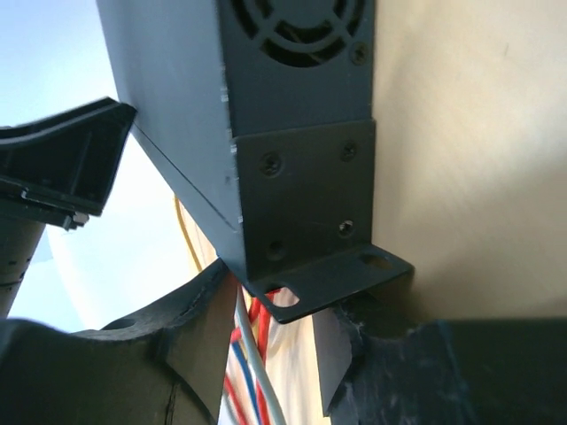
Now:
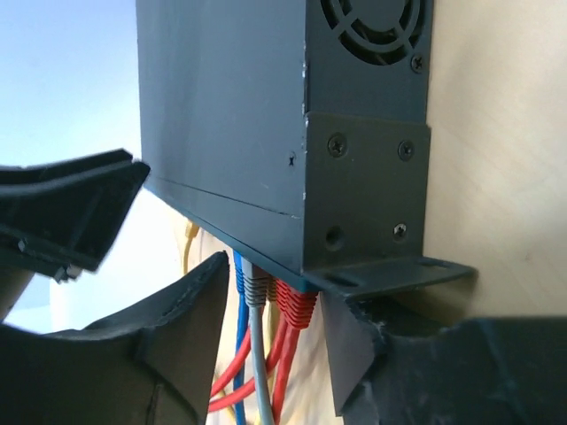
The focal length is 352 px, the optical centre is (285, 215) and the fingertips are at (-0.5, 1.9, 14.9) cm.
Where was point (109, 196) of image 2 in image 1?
[99, 141]
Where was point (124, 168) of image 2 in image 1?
[109, 111]
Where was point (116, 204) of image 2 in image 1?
[107, 148]
